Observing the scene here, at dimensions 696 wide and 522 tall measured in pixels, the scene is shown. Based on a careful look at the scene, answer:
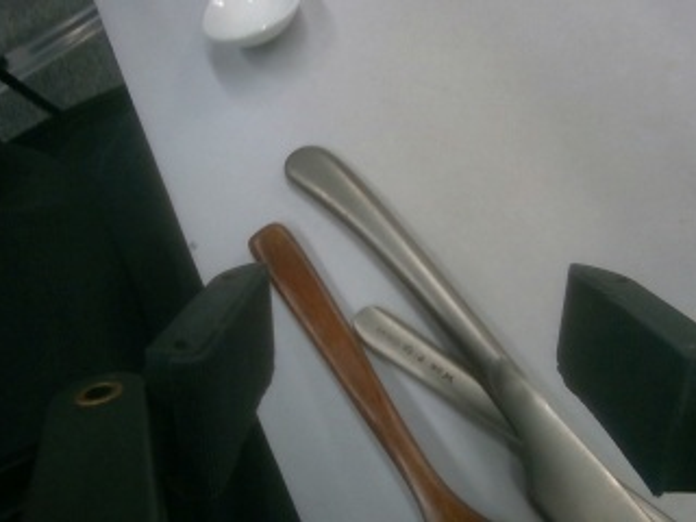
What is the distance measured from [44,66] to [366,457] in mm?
1342

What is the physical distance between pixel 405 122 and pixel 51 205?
0.174 metres

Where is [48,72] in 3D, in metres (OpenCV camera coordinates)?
(-0.700, -0.443, 1.143)

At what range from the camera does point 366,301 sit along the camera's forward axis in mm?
165

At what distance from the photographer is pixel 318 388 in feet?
0.528

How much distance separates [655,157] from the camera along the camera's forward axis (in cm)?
15.5

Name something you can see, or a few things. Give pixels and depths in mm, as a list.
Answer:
- metal handles [425, 283]: 158 mm
- wooden handle [338, 327]: 159 mm

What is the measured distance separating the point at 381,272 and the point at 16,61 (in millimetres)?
1386

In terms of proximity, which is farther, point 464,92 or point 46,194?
point 46,194

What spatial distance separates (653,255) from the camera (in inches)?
5.78

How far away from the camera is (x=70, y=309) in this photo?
201mm

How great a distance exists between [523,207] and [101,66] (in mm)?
1209

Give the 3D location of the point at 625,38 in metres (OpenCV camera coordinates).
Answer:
(0.103, -0.083, 0.169)

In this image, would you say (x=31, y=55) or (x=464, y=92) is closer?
(x=464, y=92)

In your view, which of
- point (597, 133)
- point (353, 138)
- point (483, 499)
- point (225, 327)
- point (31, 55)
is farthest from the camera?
point (31, 55)

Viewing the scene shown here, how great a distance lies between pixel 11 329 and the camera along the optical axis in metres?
0.186

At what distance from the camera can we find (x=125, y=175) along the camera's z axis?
0.881ft

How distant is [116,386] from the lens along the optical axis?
68 millimetres
